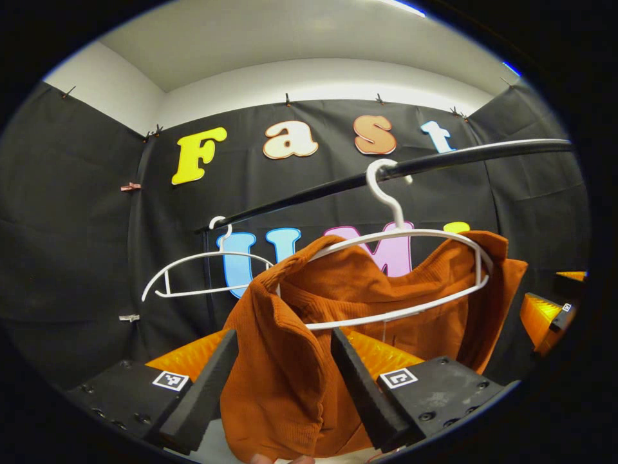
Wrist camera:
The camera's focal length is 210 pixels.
what's the real distance point x=253, y=181 to point x=327, y=135
Answer in a sentence.
I get 41.3 centimetres.
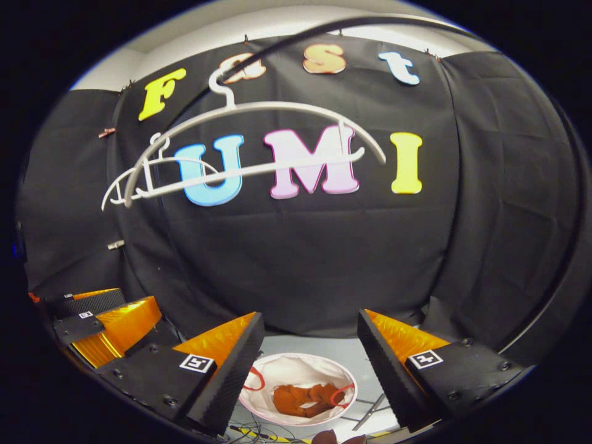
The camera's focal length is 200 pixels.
what's the real distance point x=468, y=239 to point x=206, y=255
Answer in a sentence.
I get 131.4 centimetres.
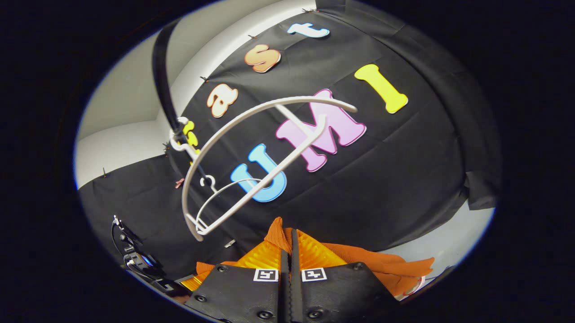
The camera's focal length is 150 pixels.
what's the real distance point x=219, y=162 to point x=357, y=70
Answer in a sentence.
I get 97.0 centimetres.
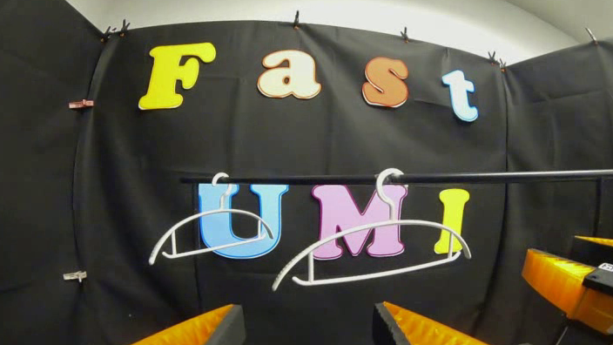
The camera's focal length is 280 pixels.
what's the real distance point x=179, y=60 to point x=504, y=335
Answer in a sentence.
I get 201.3 centimetres.
